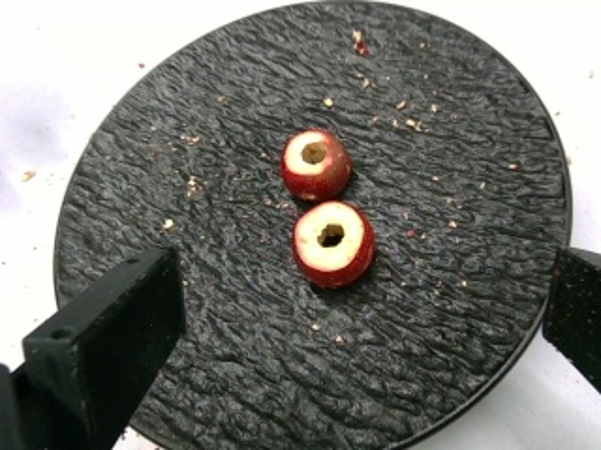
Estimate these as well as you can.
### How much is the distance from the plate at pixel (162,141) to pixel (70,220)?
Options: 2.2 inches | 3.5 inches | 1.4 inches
2.2 inches

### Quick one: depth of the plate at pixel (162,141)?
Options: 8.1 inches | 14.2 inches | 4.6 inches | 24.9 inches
8.1 inches

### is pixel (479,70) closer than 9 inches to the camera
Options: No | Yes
Yes

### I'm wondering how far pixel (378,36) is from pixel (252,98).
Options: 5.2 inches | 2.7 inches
2.7 inches

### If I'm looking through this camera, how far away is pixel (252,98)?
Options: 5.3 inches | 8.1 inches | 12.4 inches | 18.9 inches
8.1 inches

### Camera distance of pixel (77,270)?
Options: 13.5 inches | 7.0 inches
7.0 inches

